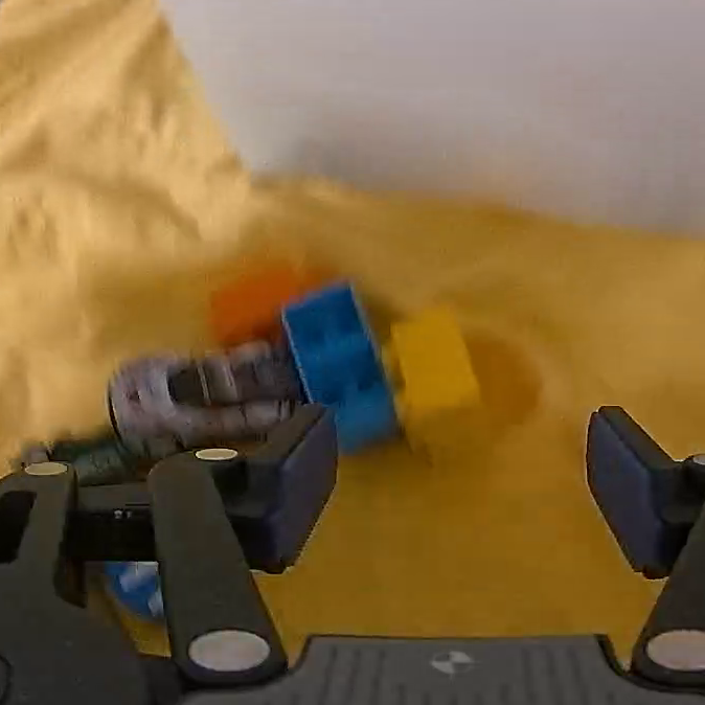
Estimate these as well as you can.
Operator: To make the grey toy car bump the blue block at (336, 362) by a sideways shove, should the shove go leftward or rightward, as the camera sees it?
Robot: Rightward
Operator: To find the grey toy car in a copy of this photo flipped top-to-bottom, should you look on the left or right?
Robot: Left
